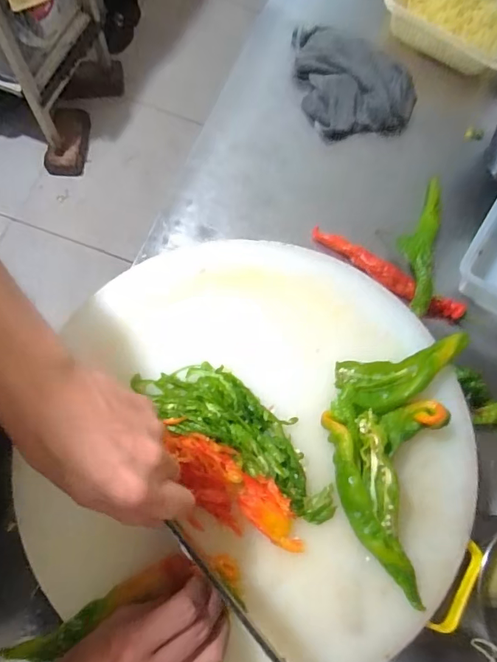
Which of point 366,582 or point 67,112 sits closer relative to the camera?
point 366,582

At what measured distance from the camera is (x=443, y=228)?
68.1 cm

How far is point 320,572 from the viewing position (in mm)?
359

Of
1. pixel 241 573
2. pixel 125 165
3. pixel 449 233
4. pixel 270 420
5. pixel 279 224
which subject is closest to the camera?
pixel 241 573

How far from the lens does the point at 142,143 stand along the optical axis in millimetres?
1662

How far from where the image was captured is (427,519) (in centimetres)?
38.2

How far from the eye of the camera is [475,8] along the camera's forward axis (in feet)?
2.390

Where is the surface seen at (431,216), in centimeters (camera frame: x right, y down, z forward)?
(24.7, -14.8, 62.1)

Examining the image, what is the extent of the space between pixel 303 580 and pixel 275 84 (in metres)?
0.666

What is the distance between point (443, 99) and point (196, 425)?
64.3cm

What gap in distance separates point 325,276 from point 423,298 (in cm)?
16.6

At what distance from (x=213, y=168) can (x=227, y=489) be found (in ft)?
1.451

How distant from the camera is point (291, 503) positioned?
1.211ft

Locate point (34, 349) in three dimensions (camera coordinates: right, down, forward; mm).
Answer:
(-128, 13, 263)

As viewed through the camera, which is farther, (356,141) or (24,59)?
(24,59)

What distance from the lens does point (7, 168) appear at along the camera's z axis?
1524 mm

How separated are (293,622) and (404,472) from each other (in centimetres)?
16.7

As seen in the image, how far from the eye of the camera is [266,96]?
68.8 centimetres

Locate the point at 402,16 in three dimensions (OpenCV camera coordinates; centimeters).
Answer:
(22.6, -45.4, 71.5)

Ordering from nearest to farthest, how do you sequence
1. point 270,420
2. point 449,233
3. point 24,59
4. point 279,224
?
point 270,420
point 279,224
point 449,233
point 24,59

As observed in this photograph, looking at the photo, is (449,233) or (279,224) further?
(449,233)

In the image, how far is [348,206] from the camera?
0.636 m

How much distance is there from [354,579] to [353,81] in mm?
652
